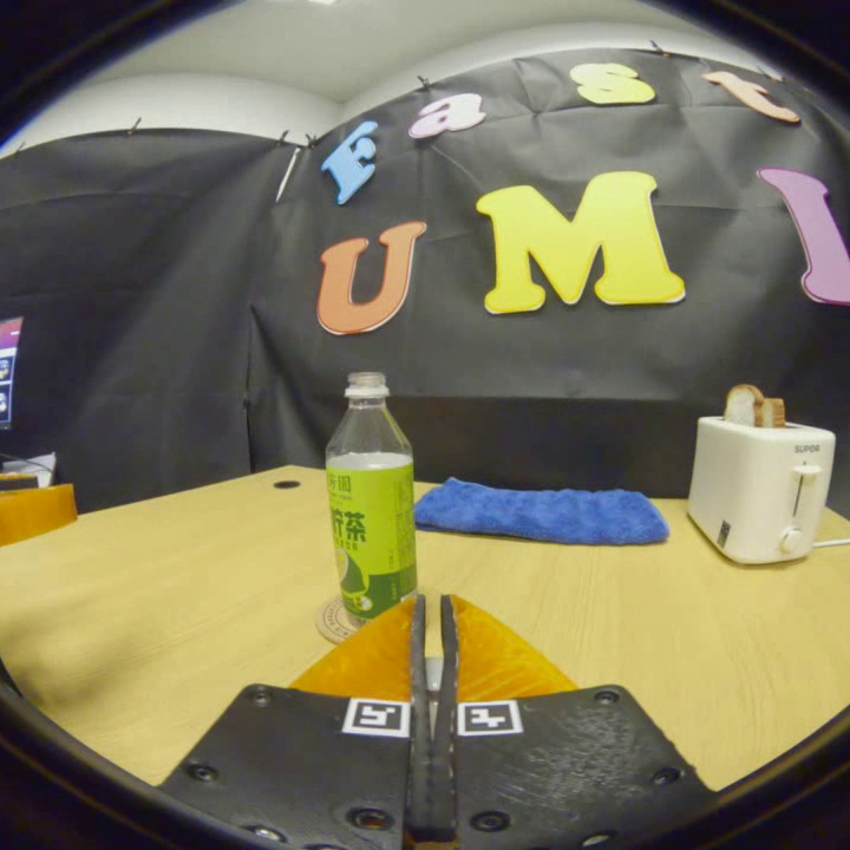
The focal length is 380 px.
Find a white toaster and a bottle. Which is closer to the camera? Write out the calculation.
White toaster: pixel (758, 491), depth: about 27.2 cm
Bottle: pixel (370, 456), depth: about 23.0 cm
Compare the depths: 23.0 < 27.2
Closer: bottle
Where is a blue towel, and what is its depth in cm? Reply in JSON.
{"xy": [543, 515], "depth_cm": 47.7}
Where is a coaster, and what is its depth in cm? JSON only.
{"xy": [338, 623], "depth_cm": 25.8}
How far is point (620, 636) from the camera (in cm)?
22.8
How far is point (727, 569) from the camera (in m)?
0.292
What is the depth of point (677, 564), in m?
0.329
